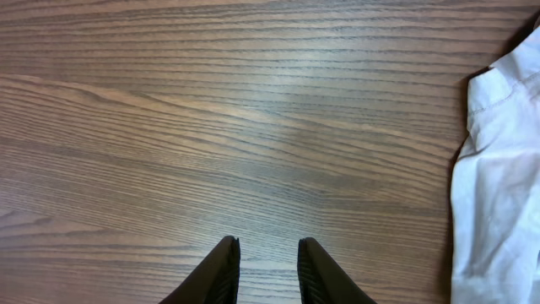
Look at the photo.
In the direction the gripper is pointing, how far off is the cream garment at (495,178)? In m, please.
0.137 m
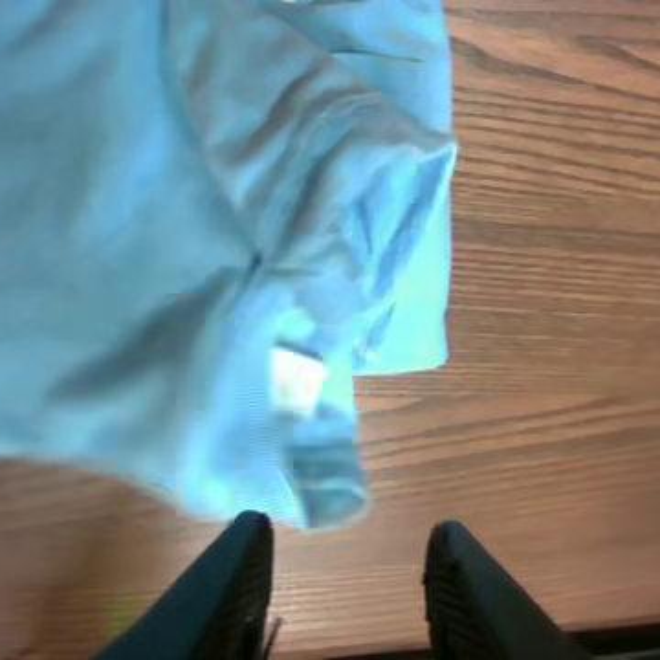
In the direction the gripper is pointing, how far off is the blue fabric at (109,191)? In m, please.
0.127 m
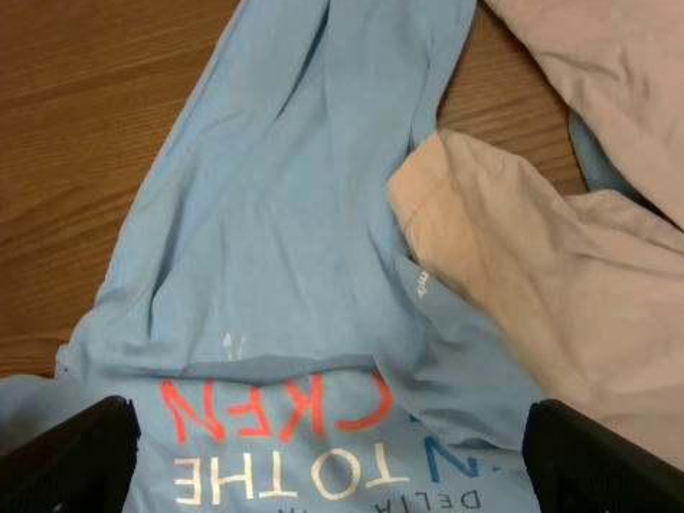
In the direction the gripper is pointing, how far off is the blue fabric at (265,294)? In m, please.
0.248 m
